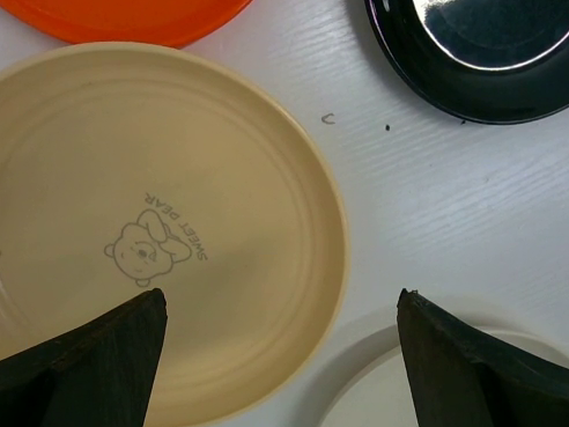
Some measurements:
Question: To protect a centred gripper from the tan plate at pixel x=109, y=170, on which side should a bumper pad go, left or right?
Answer: Left

Question: Does dragging the tan plate at pixel x=109, y=170 rightward take it away from the middle of the image?
Answer: No

Question: Suppose the image were accidentally flipped left-to-right. On which side of centre would the black plate at pixel x=500, y=45 then be, right or left?
Answer: Left

